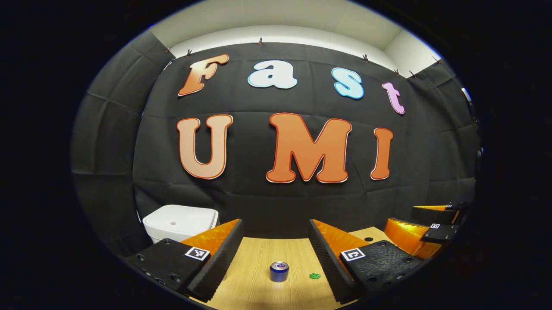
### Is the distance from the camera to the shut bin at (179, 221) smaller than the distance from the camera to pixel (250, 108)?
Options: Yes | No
Yes

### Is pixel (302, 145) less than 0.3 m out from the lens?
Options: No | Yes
No

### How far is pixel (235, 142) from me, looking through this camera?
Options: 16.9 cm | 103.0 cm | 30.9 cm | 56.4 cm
56.4 cm

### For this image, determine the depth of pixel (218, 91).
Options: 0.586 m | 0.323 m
0.586 m

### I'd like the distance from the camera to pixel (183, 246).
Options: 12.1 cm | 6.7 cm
6.7 cm

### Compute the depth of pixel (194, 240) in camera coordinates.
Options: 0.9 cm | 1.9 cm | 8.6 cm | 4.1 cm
8.6 cm

